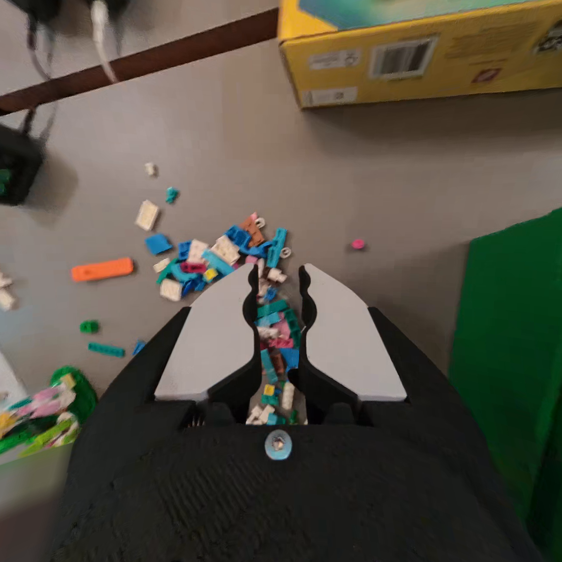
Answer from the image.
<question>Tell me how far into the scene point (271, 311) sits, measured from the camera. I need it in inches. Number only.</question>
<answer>8</answer>
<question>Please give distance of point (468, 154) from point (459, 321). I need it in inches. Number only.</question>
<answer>5</answer>
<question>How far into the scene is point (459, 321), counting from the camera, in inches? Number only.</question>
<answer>7</answer>
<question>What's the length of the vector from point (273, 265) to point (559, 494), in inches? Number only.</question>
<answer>7</answer>
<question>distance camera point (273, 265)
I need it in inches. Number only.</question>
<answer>8</answer>
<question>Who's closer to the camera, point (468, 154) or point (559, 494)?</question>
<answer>point (559, 494)</answer>
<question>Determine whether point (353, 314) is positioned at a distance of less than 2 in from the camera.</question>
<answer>no</answer>
